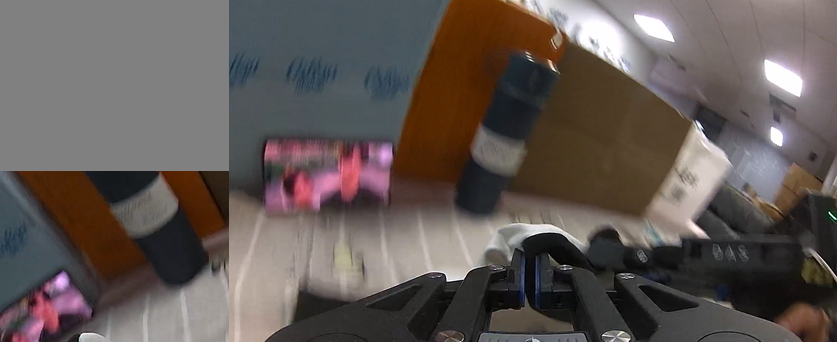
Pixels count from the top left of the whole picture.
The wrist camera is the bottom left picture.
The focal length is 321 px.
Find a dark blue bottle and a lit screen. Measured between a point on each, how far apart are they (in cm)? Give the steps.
Dark blue bottle: pixel (127, 192), depth ≈ 29.7 cm
Lit screen: pixel (37, 320), depth ≈ 43.3 cm
Gap across the image ≈ 16.8 cm
Depth gap = 43.3 − 29.7 = 13.6 cm
Distance = √(gap across the image² + depth gap²) = √(16.8² + 13.6²) = 21.6 cm
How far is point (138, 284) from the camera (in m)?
0.41
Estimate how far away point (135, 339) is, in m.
0.32
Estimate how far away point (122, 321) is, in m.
0.36
